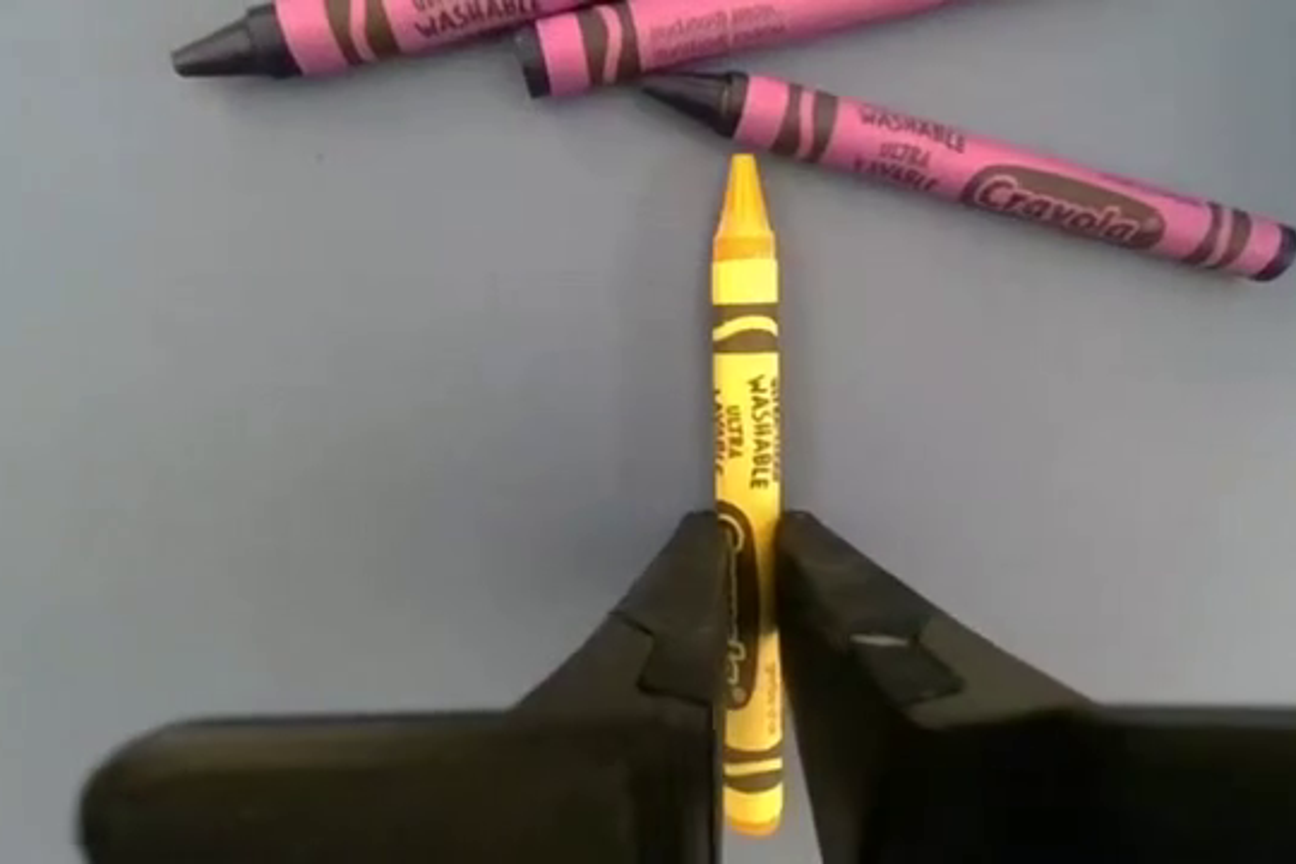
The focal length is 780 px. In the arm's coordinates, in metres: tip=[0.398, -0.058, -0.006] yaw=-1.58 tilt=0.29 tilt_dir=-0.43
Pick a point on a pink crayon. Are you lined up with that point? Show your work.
Pink crayon: at (783, 118)
Going straight down, the gripper lands at: (745, 561)
Offset right in the image: about 0.001 m
Offset up in the image: about 0.057 m
Image right, in the arm's axes = (cos(yaw), sin(yaw)) = (cos(-1.58), sin(-1.58)) = (-0.009, -1.000)
Image up, in the arm's axes = (-sin(yaw), cos(yaw)) = (1.000, -0.009)
Move = offset right * image right + offset up * image up = 0.001 * (-0.009, -1.000) + 0.057 * (1.000, -0.009) = (0.057, -0.002) m
Target = tip + move = (0.398, -0.058) + (0.057, -0.002) = (0.455, -0.060) m
Length of the move = sqrt(0.057^2 + (-0.002)^2) = 0.057 m
Lined up (within 0.02 m)? 0.057 >= 0.02, so no
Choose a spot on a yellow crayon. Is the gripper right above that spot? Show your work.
Yellow crayon: at (747, 332)
Going straight down, the gripper lands at: (745, 561)
Offset right in the image: about -0.003 m
Offset up in the image: about 0.031 m
Image right, in the arm's axes = (cos(yaw), sin(yaw)) = (cos(-1.58), sin(-1.58)) = (-0.009, -1.000)
Image up, in the arm's axes = (-sin(yaw), cos(yaw)) = (1.000, -0.009)
Move = offset right * image right + offset up * image up = -0.003 * (-0.009, -1.000) + 0.031 * (1.000, -0.009) = (0.031, 0.003) m
Target = tip + move = (0.398, -0.058) + (0.031, 0.003) = (0.429, -0.055) m
Length of the move = sqrt(0.031^2 + 0.003^2) = 0.031 m
Lined up (within 0.02 m)? 0.031 >= 0.02, so no
